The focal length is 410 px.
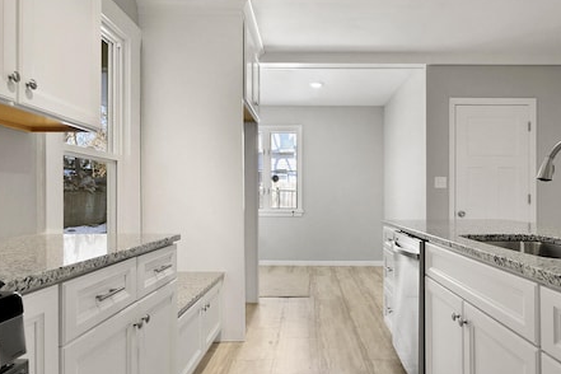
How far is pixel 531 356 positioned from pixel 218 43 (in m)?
2.80

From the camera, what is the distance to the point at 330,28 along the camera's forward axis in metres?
3.69

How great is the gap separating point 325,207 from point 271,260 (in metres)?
1.18

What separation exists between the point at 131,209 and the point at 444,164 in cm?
314

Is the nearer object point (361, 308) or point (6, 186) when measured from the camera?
point (6, 186)

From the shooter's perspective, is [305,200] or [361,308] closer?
[361,308]

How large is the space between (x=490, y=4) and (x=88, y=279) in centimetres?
336

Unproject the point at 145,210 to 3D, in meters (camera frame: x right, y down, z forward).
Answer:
(-0.98, 0.17, 3.13)

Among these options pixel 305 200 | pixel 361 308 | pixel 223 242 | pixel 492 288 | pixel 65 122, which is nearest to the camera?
pixel 492 288

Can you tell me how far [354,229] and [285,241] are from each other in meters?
1.10

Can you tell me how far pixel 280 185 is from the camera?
658cm

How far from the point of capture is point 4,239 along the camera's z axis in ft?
5.62

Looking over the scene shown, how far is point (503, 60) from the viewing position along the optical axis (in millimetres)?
4264

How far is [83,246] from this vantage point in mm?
1490

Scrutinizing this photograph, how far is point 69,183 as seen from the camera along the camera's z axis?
2.40m

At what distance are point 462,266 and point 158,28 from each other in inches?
106

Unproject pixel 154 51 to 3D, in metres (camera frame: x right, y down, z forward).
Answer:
(-0.92, -1.00, 3.14)

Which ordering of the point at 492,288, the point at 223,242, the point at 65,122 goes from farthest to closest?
the point at 223,242, the point at 65,122, the point at 492,288

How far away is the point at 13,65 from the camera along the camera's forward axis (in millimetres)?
1353

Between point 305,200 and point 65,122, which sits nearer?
point 65,122

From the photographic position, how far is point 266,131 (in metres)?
6.54

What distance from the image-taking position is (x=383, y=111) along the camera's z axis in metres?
6.49

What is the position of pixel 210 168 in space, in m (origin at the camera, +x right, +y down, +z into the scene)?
(-0.51, -0.13, 3.11)
